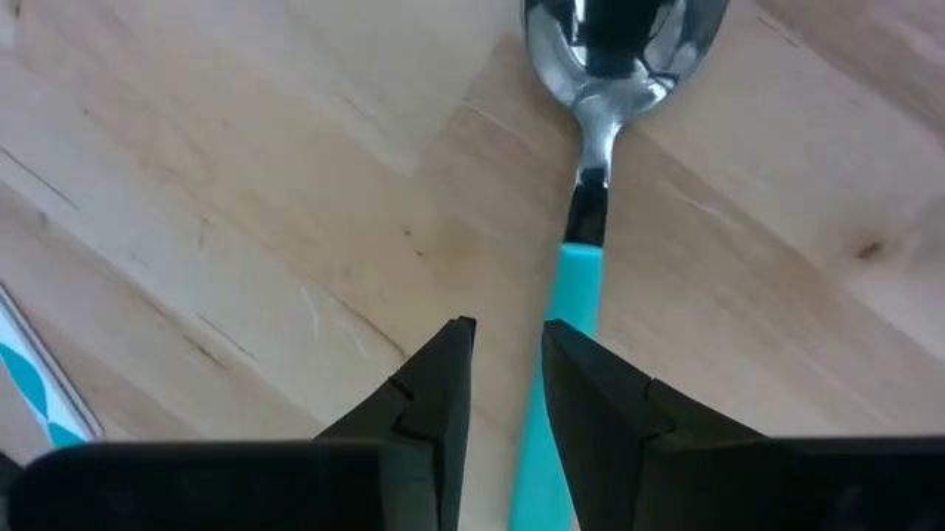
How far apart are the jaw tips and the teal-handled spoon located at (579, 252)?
Approximately 3 cm.
